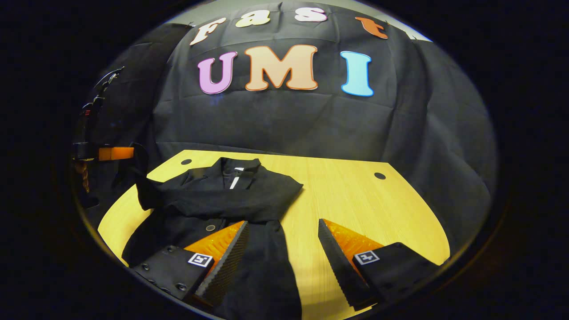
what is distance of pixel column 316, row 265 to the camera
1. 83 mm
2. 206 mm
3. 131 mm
2. 206 mm
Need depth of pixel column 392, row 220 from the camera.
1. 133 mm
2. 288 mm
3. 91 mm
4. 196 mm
2. 288 mm
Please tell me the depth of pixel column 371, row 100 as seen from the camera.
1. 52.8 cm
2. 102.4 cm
1. 52.8 cm
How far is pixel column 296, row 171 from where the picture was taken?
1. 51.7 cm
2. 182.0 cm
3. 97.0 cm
1. 51.7 cm
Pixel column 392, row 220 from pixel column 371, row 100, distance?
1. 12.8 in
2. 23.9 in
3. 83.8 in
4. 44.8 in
2. 23.9 in
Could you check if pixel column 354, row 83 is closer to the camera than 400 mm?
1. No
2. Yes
1. No
